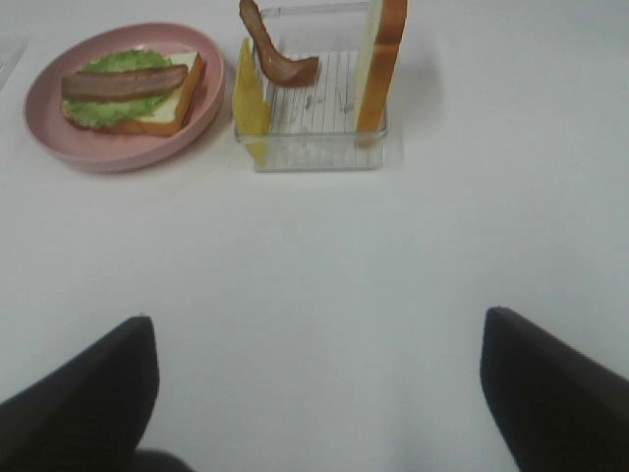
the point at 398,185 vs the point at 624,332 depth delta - 9.0 centimetres
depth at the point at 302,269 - 39.0 centimetres
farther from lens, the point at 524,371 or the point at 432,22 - the point at 432,22
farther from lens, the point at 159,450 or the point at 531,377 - the point at 159,450
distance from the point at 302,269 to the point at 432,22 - 34.1 centimetres
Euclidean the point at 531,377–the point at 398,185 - 33.9 centimetres
